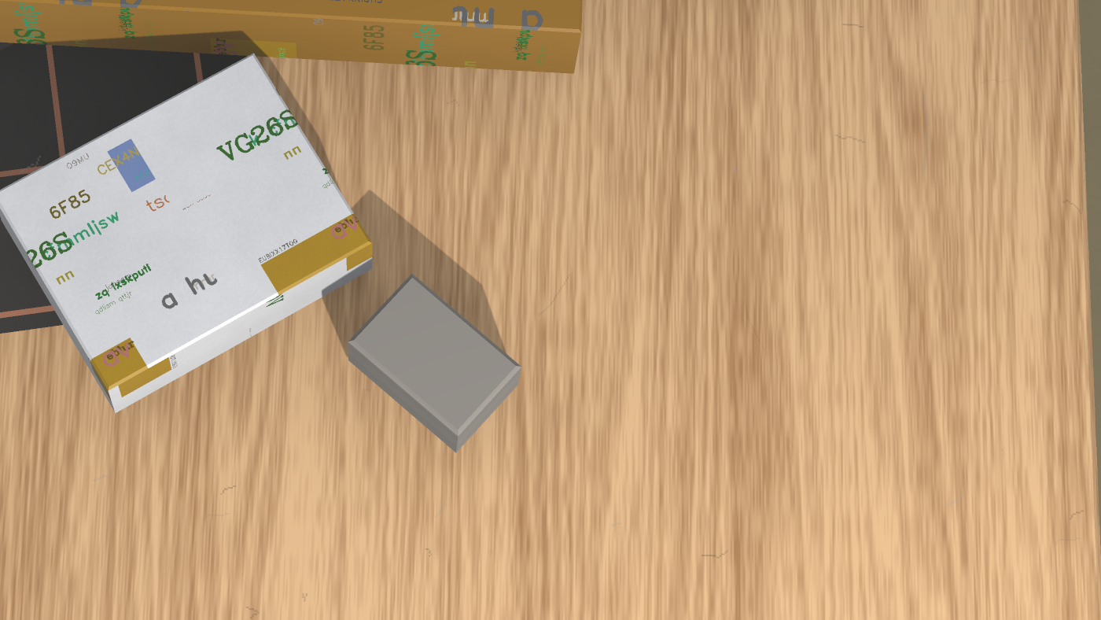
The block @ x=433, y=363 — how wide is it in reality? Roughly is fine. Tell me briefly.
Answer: 0.04 metres, roughly.
